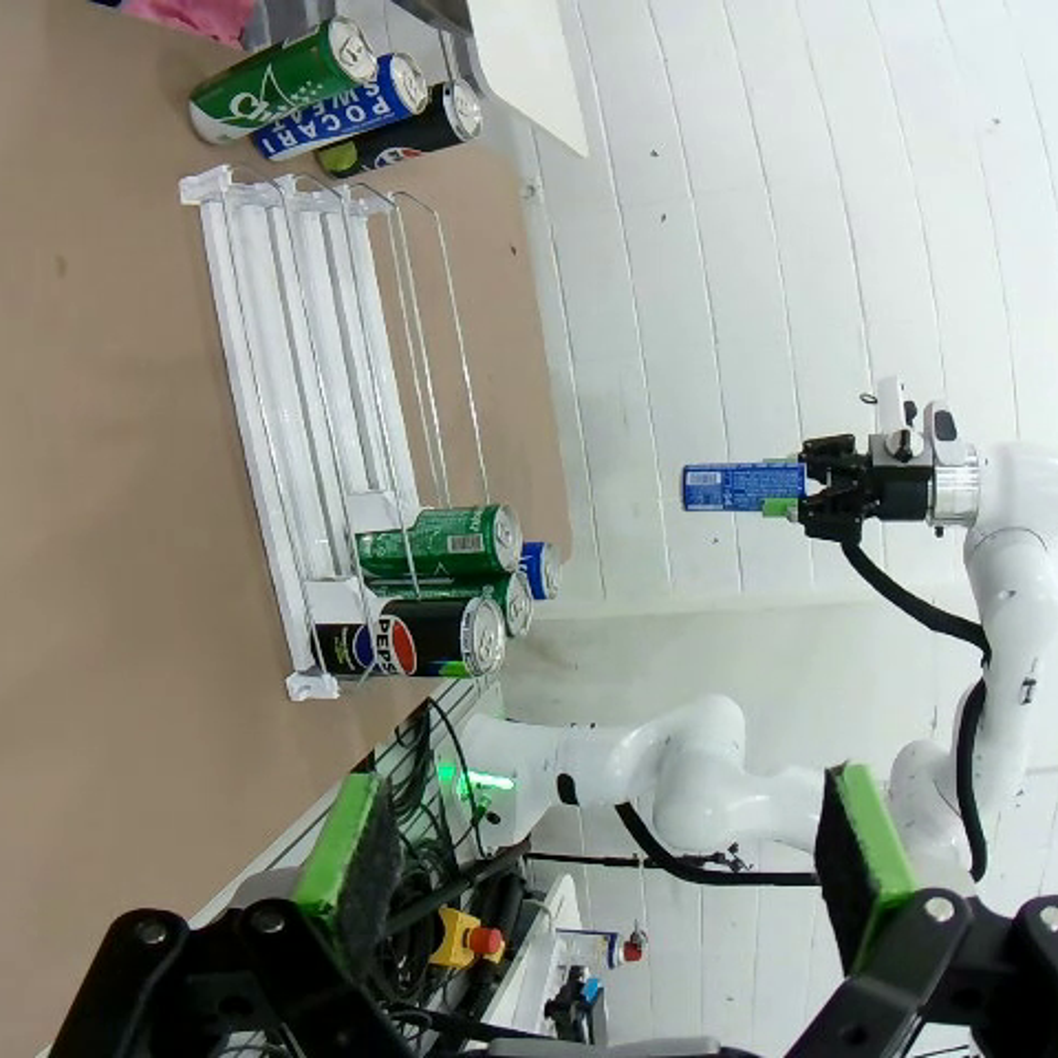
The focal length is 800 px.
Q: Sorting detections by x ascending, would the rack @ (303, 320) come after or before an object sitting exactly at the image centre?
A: before
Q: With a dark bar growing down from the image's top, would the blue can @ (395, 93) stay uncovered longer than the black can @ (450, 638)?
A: no
